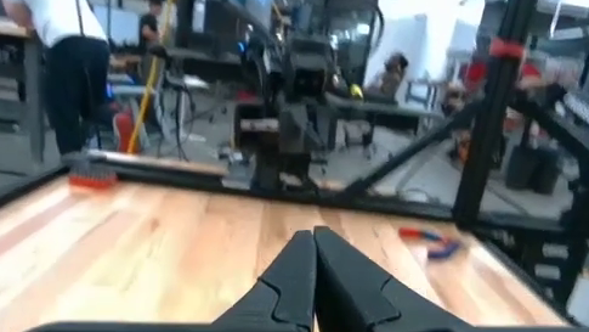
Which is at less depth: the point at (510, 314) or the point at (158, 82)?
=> The point at (510, 314).
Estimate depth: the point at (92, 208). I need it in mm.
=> 584 mm.
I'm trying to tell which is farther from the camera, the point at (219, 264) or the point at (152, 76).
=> The point at (152, 76).
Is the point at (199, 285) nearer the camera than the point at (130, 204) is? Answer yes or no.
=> Yes.
